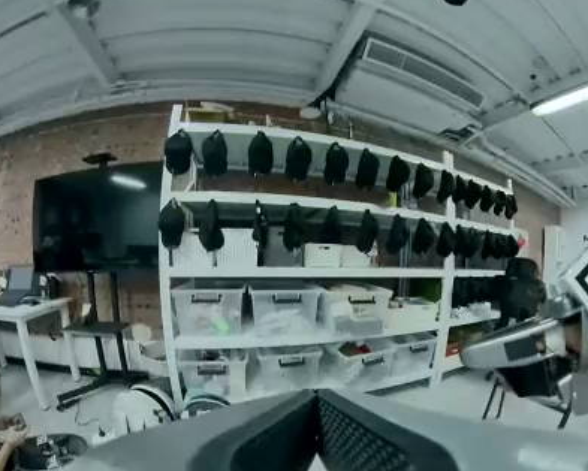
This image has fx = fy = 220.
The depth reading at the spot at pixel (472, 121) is 1.85 m.
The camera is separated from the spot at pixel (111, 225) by 1.27 m.
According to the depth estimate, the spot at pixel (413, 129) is 2.08 m from the camera.
